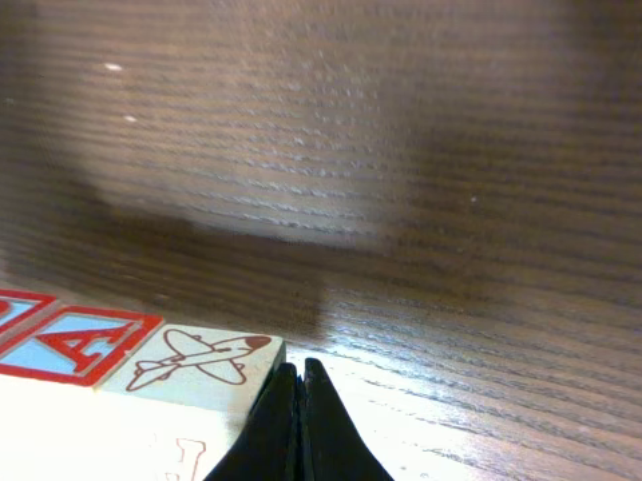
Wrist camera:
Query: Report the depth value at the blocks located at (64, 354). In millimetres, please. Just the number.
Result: 90
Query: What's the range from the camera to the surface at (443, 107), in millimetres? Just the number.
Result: 117
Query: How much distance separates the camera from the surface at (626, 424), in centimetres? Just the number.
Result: 11.6
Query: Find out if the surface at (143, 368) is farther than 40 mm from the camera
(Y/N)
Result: Y
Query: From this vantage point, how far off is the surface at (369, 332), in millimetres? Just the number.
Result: 126
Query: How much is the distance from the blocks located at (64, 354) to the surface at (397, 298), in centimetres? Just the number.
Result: 8.4
